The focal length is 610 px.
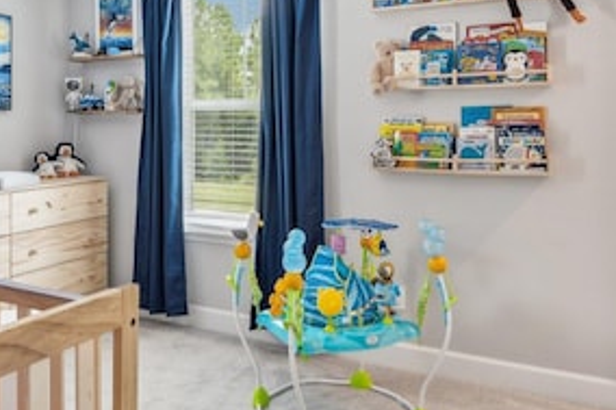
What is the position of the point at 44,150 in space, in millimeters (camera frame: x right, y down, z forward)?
(-1797, -374, 3980)

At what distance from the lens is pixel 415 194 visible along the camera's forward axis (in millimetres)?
3141

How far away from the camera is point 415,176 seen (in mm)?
3141

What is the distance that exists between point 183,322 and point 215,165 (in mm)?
991

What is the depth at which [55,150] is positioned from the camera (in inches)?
159

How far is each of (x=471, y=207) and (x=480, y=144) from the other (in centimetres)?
31

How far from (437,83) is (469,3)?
40 cm

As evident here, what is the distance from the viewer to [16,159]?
150 inches

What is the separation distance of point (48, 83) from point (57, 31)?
367 mm

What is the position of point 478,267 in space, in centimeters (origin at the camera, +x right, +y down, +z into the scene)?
(80, 28, 306)

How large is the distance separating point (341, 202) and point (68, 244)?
5.59 feet

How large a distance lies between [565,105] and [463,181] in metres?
0.57

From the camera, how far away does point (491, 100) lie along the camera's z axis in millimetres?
2927

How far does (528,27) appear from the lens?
9.15 ft

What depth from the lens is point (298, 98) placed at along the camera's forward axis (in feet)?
10.7

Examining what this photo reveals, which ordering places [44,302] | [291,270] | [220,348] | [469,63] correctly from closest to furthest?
[44,302] → [291,270] → [469,63] → [220,348]

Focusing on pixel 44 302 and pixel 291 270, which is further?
pixel 291 270

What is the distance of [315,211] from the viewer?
3293mm

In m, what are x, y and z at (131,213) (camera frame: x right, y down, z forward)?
(-1.17, 0.05, 3.96)

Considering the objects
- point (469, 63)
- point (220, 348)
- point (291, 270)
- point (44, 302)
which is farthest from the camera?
point (220, 348)

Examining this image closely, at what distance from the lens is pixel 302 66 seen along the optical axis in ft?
10.6

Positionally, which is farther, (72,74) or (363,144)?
(72,74)
